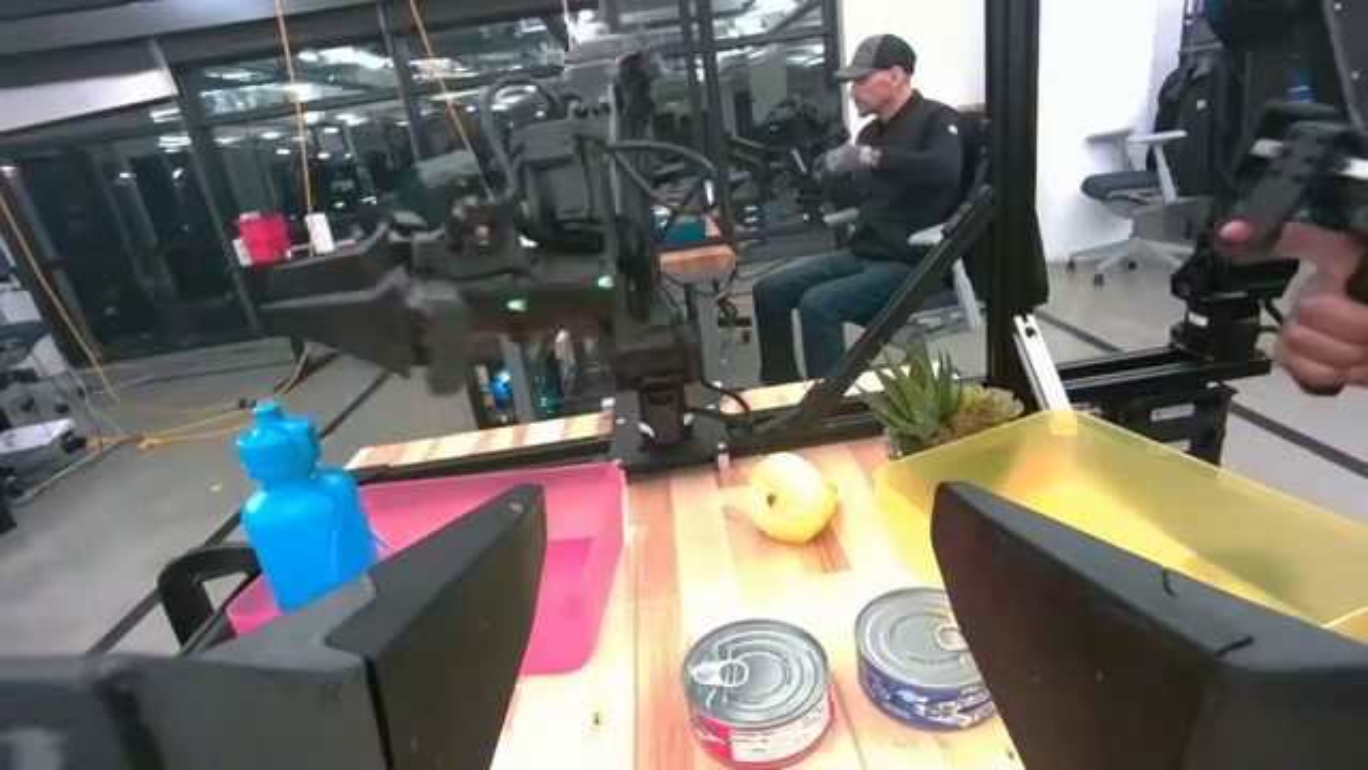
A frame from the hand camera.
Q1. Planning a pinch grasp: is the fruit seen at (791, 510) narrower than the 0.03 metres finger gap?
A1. no

